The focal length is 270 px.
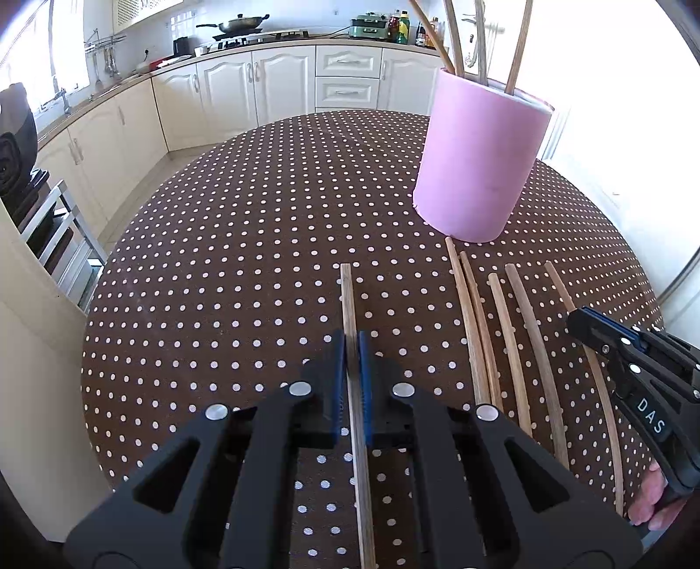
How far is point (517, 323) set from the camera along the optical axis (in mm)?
134

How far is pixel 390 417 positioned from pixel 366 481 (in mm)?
55

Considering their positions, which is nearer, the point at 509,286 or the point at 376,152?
the point at 509,286

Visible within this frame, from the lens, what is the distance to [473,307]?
14.0 cm

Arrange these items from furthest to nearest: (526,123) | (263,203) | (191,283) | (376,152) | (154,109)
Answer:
(154,109) → (376,152) → (263,203) → (191,283) → (526,123)

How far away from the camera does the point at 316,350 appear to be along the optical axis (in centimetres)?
13.0

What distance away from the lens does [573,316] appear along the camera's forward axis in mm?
124

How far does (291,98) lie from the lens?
1419 mm

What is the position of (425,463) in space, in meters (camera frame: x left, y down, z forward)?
(-0.017, 0.044, 0.048)

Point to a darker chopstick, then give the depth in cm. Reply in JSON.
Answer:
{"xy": [348, 298], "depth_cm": 14.5}

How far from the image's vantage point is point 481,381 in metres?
0.110

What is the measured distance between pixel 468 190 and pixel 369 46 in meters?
1.610

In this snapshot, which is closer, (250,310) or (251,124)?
(250,310)

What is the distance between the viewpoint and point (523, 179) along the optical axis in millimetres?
141

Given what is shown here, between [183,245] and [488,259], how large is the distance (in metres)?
0.211

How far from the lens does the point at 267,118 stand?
1.517m

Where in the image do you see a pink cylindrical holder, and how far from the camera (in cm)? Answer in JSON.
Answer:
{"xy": [477, 162], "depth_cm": 13.4}

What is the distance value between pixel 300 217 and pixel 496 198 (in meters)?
0.133

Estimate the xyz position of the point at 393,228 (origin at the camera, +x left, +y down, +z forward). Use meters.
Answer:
(-0.029, -0.029, 0.185)
